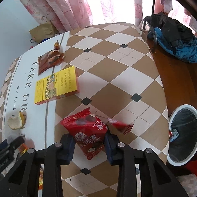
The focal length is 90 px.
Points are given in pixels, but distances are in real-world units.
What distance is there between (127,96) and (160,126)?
0.072 meters

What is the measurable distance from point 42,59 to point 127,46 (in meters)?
0.210

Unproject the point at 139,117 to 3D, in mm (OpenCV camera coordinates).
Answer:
(62, 28, 128)

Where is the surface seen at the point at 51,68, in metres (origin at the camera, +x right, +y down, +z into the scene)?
(-0.111, -0.072, 0.194)

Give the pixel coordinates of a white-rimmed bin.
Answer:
(184, 133)

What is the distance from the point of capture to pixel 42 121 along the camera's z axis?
157 millimetres

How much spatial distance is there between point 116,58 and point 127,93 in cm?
7.2

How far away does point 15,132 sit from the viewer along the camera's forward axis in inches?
6.42

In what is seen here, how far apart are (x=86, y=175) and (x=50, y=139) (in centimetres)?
9.1

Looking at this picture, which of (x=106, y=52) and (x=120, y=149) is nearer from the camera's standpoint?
(x=120, y=149)

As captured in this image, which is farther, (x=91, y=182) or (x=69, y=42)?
(x=69, y=42)

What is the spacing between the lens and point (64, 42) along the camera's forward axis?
0.717 ft

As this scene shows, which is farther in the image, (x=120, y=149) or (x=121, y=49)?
(x=121, y=49)

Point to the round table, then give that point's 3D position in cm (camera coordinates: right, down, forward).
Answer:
(120, 72), at (3.9, -4.5, 15.5)

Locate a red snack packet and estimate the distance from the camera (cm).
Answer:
(88,133), 9.6 cm

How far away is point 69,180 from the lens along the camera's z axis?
0.369 feet

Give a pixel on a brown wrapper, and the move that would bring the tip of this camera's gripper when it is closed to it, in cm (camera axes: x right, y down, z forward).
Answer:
(48, 61), offset (-10.2, -13.0, 5.6)

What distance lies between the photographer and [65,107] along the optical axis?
6.14 inches

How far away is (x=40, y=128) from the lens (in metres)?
0.153

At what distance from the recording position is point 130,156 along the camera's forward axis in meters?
0.062

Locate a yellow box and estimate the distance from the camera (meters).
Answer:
(56, 85), 0.161 meters

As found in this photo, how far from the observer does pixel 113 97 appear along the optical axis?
0.476ft
